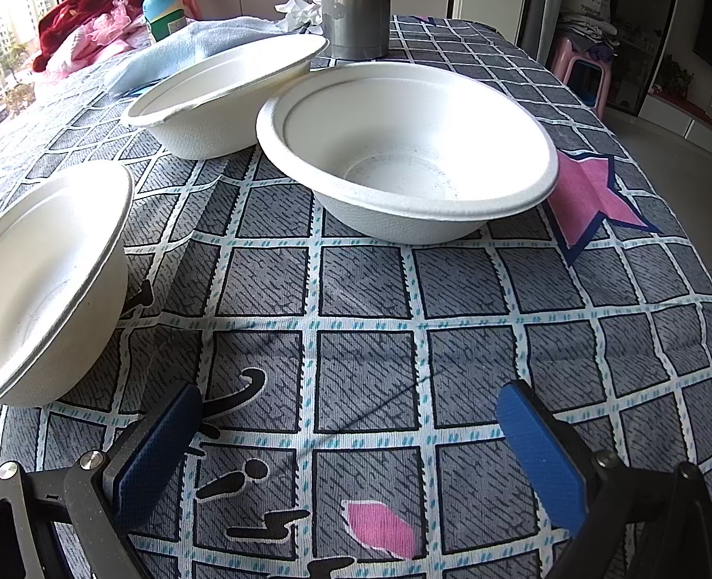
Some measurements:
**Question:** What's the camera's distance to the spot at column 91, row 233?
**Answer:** 12.8 centimeters

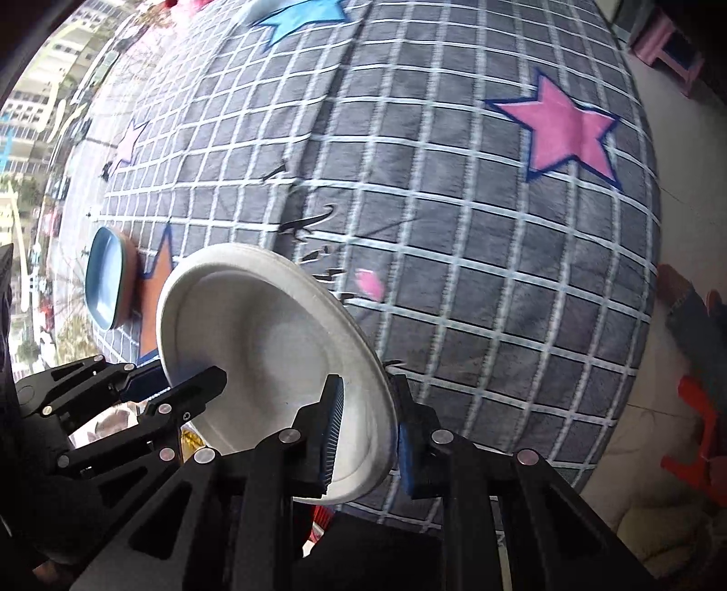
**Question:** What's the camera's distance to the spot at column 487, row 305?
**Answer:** 17.4 centimeters

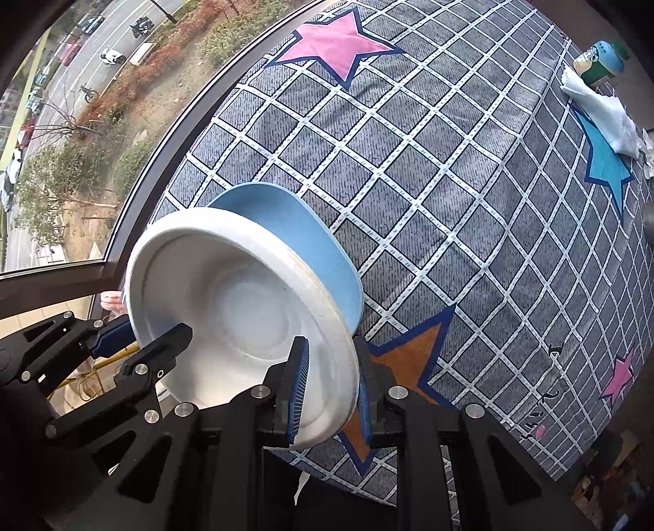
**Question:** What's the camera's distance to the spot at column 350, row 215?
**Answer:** 16.9 centimeters

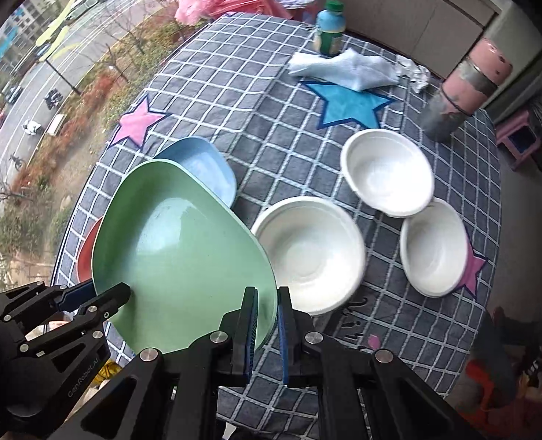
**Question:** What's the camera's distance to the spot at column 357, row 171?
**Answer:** 28.9 centimeters

